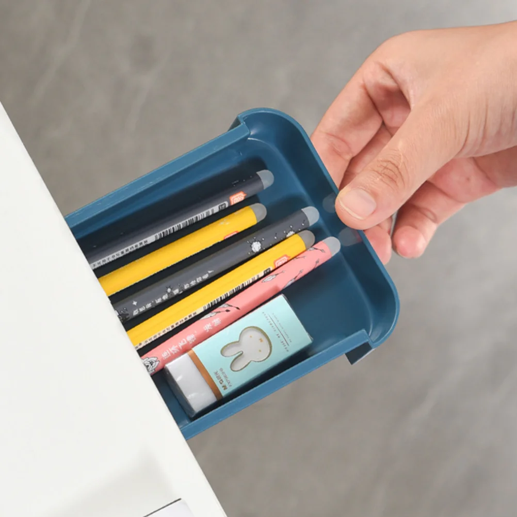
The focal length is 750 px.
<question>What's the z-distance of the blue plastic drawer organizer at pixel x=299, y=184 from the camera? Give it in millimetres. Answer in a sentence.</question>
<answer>The distance between the lens and the blue plastic drawer organizer at pixel x=299, y=184 is 342 mm.</answer>
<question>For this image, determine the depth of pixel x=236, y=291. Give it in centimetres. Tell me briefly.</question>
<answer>The z-distance from the camera to pixel x=236, y=291 is 32.0 cm.</answer>
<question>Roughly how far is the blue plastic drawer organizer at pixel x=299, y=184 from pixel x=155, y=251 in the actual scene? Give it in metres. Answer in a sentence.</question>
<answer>The Euclidean distance from the blue plastic drawer organizer at pixel x=299, y=184 to pixel x=155, y=251 measures 0.073 m.</answer>
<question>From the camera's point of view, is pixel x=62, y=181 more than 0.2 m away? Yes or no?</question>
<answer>Yes</answer>
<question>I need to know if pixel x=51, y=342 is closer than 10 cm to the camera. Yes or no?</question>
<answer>No</answer>
